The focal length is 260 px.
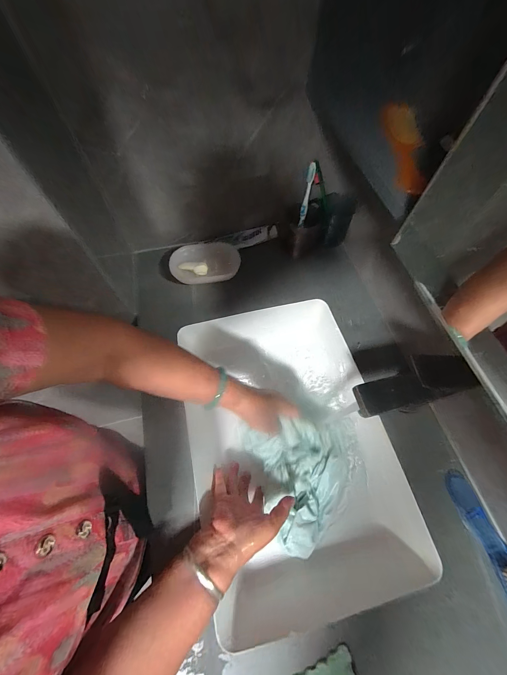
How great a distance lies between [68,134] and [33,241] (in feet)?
0.666

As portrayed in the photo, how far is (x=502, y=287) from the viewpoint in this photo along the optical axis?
43.9 centimetres

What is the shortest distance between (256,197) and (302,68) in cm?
26.5

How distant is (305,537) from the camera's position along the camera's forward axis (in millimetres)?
438

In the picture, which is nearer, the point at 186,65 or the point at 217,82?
the point at 186,65

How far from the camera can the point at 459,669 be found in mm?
329

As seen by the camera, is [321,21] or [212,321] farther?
[212,321]

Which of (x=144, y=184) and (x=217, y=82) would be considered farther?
(x=144, y=184)

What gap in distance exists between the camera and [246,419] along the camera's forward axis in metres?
0.446

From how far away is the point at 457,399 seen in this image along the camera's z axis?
1.401 ft

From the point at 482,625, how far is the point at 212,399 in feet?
1.558

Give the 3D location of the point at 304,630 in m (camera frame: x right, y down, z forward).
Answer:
(0.067, 0.388, 0.343)

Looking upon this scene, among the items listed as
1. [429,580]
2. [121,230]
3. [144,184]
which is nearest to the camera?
[429,580]

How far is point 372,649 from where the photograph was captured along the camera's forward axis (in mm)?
337

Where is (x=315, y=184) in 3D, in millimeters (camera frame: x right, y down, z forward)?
(143, -351, 593)

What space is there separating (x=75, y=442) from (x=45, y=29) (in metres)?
0.474

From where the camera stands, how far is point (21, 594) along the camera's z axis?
0.191 metres

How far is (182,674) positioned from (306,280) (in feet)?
2.226

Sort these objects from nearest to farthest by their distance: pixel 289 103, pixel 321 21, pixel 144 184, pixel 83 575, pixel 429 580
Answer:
pixel 83 575 → pixel 321 21 → pixel 429 580 → pixel 289 103 → pixel 144 184

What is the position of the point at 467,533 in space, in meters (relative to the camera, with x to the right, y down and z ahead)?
(0.324, 0.296, 0.392)

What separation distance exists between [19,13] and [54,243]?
24.5cm

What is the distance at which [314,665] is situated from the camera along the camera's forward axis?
0.325 metres

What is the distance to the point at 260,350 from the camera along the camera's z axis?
2.079ft
